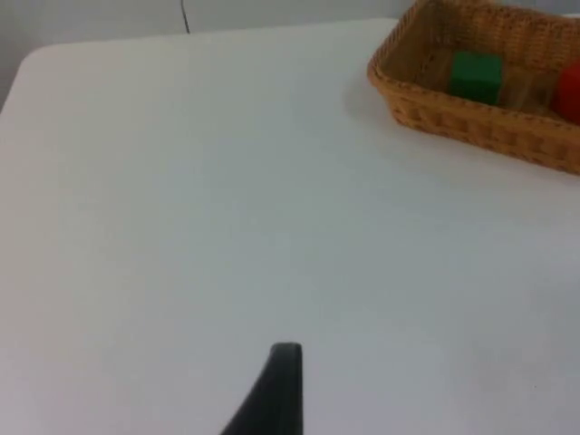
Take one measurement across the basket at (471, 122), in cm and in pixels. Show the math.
Real size: about 19.4 cm
Opposite edges: (375, 53), (561, 93)
Size in pixels = sqrt((561 - 375)^2 + (93 - 53)^2) = 190 px
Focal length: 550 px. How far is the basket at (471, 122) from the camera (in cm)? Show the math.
Distance from the camera = focal length * real size / size in pixels = 550 * 19.4 / 190 = 56.2 cm
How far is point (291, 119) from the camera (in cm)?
62.1
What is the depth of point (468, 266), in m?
0.48
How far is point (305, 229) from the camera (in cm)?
51.7
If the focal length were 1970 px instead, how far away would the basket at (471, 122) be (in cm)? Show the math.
Distance from the camera = focal length * real size / size in pixels = 1970 * 19.4 / 190 = 201.1 cm
